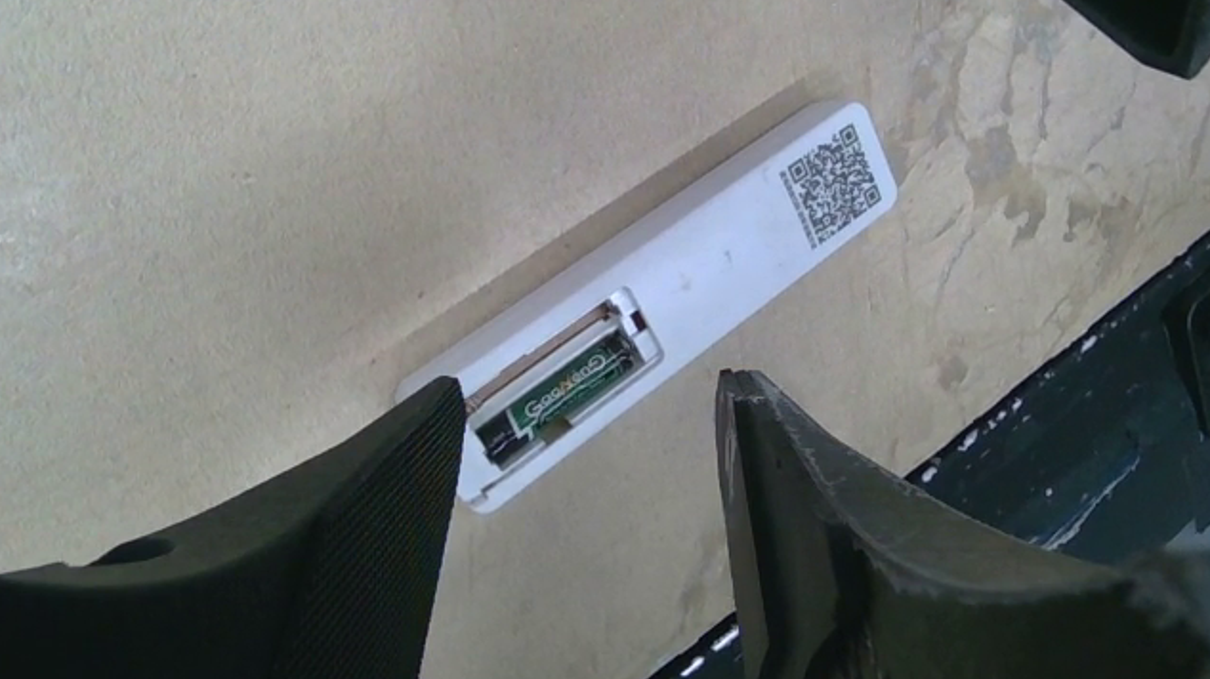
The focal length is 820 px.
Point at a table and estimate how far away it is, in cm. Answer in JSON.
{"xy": [107, 71], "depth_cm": 16.9}
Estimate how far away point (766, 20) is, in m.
0.238
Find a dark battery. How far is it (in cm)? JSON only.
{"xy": [560, 395], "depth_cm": 20.5}
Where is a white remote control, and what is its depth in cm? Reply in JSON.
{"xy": [701, 260], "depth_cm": 21.5}
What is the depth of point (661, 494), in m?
0.245
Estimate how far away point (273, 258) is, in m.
0.188
